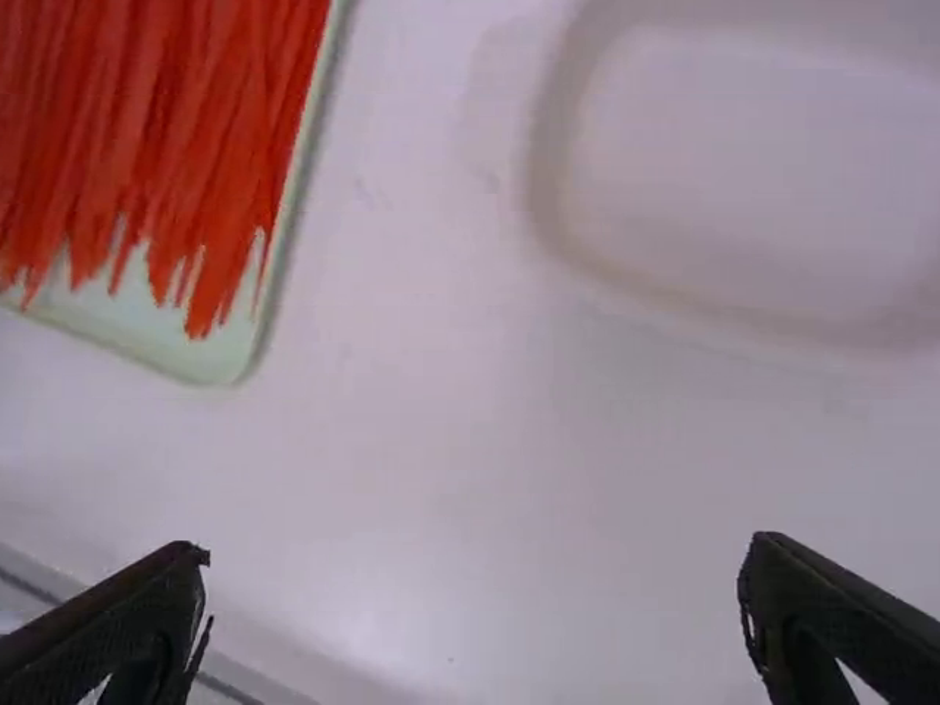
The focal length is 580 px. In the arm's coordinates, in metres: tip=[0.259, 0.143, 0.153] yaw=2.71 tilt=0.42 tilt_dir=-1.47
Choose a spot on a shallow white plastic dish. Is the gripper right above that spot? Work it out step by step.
Shallow white plastic dish: at (125, 322)
Spot straight below the gripper: (565, 396)
Offset right in the picture ≈ -0.249 m
Offset up in the picture ≈ 0.038 m
Picture right, in the arm's axes = (cos(yaw), sin(yaw)) = (cos(2.71), sin(2.71)) = (-0.908, 0.418)
Picture up, in the arm's axes = (-sin(yaw), cos(yaw)) = (-0.418, -0.908)
Move = offset right × picture right + offset up × picture up = -0.249 × (-0.908, 0.418) + 0.038 × (-0.418, -0.908) = (0.210, -0.139) m
Target = tip + move = (0.259, 0.143) + (0.210, -0.139) = (0.469, 0.004) m
Distance to move = √(0.210² + (-0.139)²) = 0.252 m
Lined up (within 0.02 m)? 0.252 ≥ 0.02, so no
